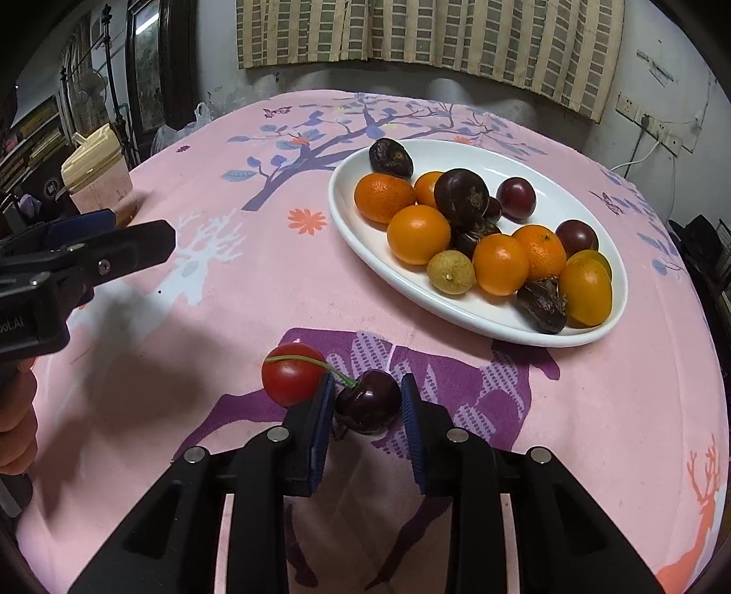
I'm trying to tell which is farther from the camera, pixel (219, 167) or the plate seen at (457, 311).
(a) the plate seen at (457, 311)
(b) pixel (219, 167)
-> (b)
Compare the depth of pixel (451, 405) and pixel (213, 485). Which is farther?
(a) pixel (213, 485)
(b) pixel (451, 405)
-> (b)
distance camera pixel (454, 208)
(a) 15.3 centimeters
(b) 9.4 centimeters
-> (a)
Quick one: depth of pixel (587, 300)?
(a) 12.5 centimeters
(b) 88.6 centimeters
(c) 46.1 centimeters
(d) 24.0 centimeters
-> (a)
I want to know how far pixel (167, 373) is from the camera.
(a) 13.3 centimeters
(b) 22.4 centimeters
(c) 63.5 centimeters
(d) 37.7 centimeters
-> (a)
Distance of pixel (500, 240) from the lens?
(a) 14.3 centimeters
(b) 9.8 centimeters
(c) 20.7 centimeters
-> (a)
